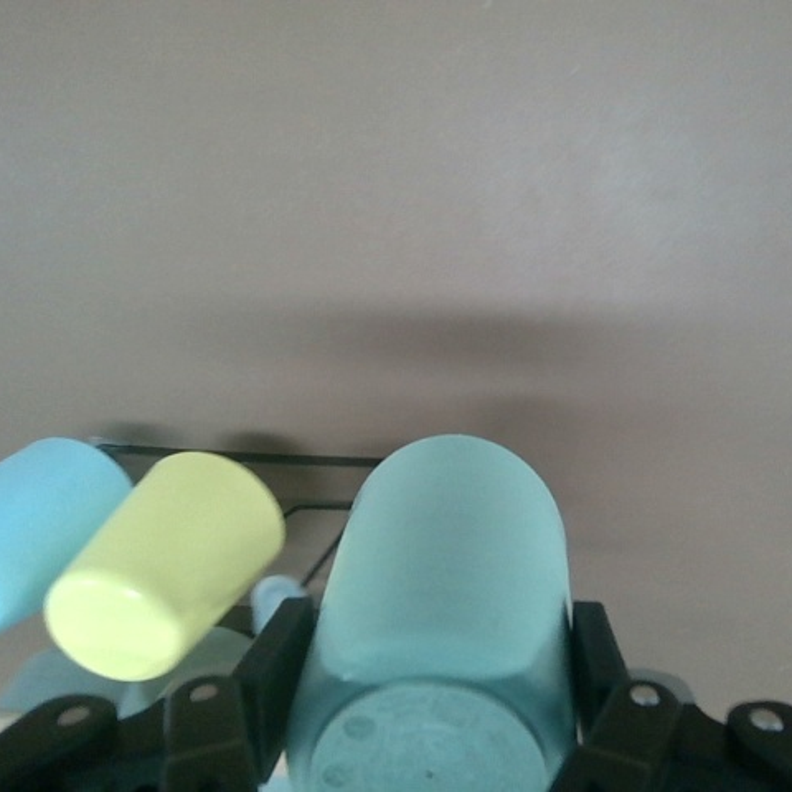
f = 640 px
[request] Trimming a strip off just one side edge, which side, left or right, would you crop to cut out the yellow cup @ x=197, y=528 but keep the blue cup @ x=32, y=510?
[A] left
[B] right
[reply] B
[request] If the robot grabbed the yellow cup @ x=197, y=528 when it meant to grab the blue cup @ x=32, y=510, did it err to the left or right?
[A] right
[B] left
[reply] A
